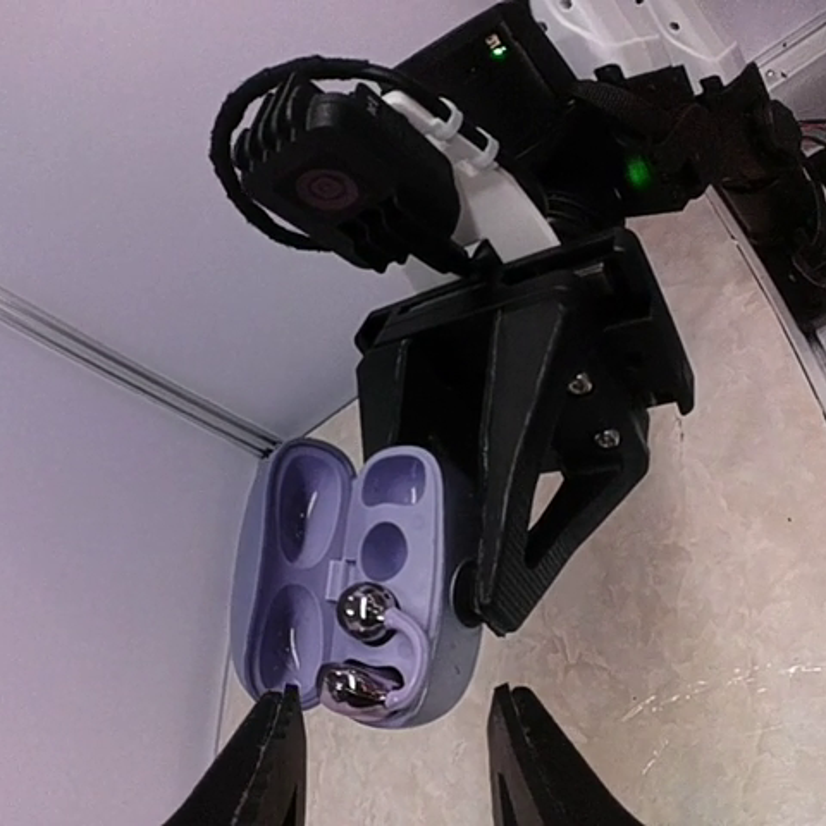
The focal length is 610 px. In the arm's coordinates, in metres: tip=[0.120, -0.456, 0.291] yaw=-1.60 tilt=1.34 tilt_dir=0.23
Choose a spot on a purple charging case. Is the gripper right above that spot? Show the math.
Purple charging case: pixel (326, 529)
Going straight down, the gripper lands at: (792, 761)
Offset right in the image ≈ -0.020 m
Offset up in the image ≈ 0.047 m
Image right, in the arm's axes = (cos(yaw), sin(yaw)) = (cos(-1.60), sin(-1.60)) = (-0.029, -1.000)
Image up, in the arm's axes = (-sin(yaw), cos(yaw)) = (1.000, -0.029)
Move = offset right * image right + offset up * image up = -0.020 * (-0.029, -1.000) + 0.047 * (1.000, -0.029) = (0.048, 0.019) m
Goal = tip + move = (0.120, -0.456) + (0.048, 0.019) = (0.168, -0.437) m
Length of the move = sqrt(0.048^2 + 0.019^2) = 0.052 m
Lined up (within 0.02 m)? 0.052 >= 0.02, so no
